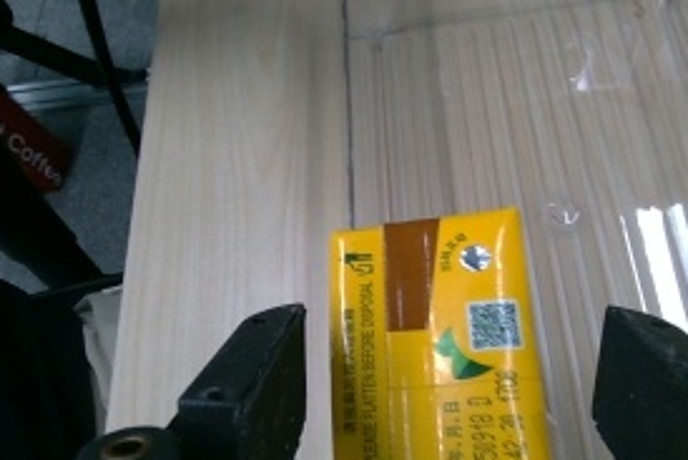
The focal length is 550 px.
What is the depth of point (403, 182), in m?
0.254
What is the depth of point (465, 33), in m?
0.285
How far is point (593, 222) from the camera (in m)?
0.234
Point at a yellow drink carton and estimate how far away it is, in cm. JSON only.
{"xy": [438, 383], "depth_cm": 10.0}
